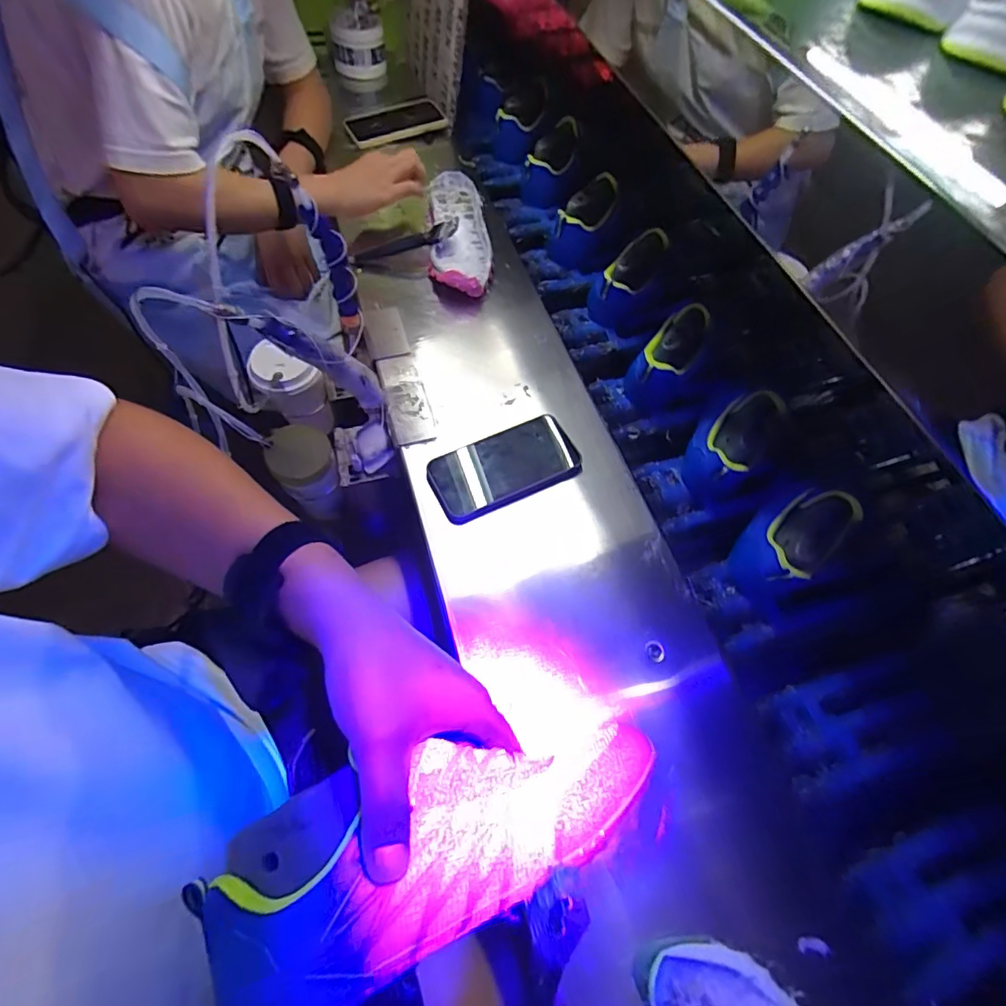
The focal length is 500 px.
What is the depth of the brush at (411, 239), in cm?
69.9
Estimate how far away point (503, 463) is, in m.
0.541
